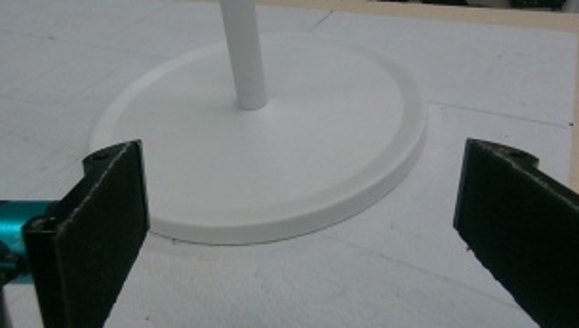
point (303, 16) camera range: 39.2 cm
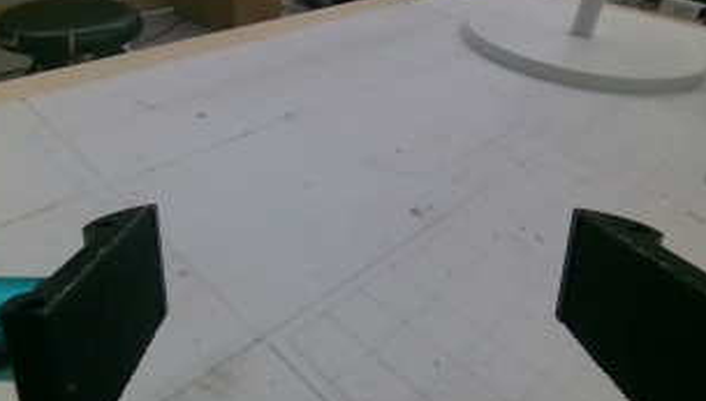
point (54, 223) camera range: 22.5 cm
